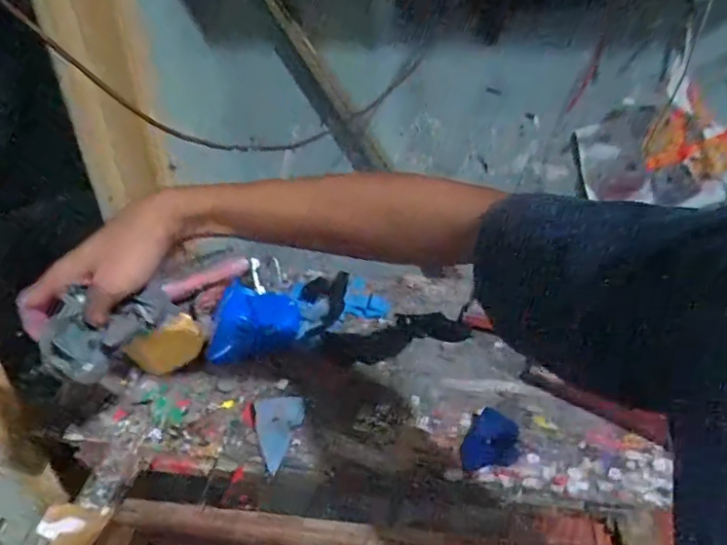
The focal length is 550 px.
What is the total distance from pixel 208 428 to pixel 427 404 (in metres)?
0.266

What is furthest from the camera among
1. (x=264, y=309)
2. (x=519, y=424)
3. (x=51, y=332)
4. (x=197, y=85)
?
(x=197, y=85)

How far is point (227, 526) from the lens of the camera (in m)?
0.504

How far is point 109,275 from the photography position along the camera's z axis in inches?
16.26

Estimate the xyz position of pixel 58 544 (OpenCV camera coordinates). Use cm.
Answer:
(-27.7, 24.8, 49.7)

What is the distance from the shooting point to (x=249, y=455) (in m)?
0.622

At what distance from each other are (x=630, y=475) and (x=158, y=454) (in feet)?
1.703

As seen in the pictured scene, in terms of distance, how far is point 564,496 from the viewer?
0.561 m

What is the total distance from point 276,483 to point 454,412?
222mm

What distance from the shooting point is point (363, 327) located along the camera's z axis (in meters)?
0.801

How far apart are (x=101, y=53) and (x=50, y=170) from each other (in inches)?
9.39

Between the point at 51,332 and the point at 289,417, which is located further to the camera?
the point at 289,417

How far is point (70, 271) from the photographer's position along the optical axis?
0.401 meters

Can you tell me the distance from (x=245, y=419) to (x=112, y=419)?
164 millimetres

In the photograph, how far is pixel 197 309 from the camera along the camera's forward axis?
845 millimetres

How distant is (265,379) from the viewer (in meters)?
0.714

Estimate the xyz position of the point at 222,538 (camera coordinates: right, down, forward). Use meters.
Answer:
(-0.129, 0.245, 0.502)

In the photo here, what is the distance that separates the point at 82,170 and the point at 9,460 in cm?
44.2

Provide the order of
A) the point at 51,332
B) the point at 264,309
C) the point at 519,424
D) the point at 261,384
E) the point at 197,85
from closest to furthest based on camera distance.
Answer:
the point at 51,332, the point at 519,424, the point at 261,384, the point at 264,309, the point at 197,85

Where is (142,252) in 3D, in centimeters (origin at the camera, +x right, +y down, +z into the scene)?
(-16.9, -1.5, 41.8)

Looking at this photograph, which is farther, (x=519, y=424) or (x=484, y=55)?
(x=484, y=55)

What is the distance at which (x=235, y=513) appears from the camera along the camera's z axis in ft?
1.681

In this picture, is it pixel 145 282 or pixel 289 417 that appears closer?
pixel 145 282
